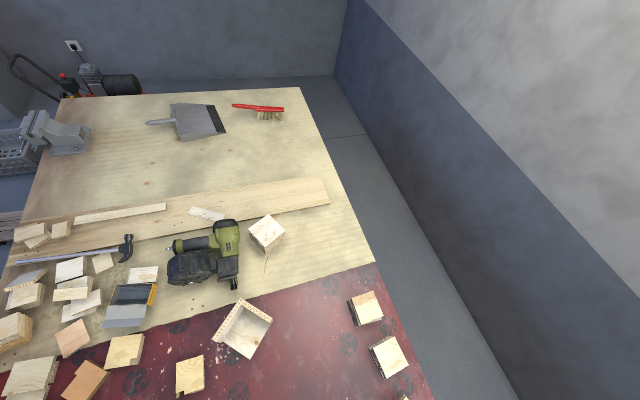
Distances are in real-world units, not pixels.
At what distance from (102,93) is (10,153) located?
88.1cm

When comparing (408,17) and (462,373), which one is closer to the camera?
(462,373)

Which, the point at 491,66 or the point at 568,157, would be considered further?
the point at 491,66

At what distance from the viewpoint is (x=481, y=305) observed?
1571 millimetres

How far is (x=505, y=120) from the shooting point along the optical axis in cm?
122.5

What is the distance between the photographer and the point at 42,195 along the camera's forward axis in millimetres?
935

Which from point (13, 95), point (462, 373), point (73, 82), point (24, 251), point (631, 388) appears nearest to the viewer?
point (24, 251)

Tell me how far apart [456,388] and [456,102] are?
1.74 meters

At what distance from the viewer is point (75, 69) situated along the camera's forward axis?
2.19 metres

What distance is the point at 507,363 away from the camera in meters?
1.47

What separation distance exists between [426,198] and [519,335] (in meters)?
0.99

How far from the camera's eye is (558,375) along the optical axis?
121.1cm

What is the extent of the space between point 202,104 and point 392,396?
1.57 m

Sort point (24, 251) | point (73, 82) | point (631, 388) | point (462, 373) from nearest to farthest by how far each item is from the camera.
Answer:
point (24, 251) < point (631, 388) < point (462, 373) < point (73, 82)

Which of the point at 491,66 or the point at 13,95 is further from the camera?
the point at 13,95

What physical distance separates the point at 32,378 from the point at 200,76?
2713 millimetres

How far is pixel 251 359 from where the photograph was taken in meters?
0.77

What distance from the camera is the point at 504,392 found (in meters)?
1.45

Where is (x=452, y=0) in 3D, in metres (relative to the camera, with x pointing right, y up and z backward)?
(0.769, 1.158, -1.374)

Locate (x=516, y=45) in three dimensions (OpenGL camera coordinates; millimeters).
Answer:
(930, 731, -1120)

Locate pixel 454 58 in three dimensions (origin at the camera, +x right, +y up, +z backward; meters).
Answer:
(0.812, 0.854, -1.428)

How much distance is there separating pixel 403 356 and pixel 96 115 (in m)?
1.74

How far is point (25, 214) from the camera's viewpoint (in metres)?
0.89
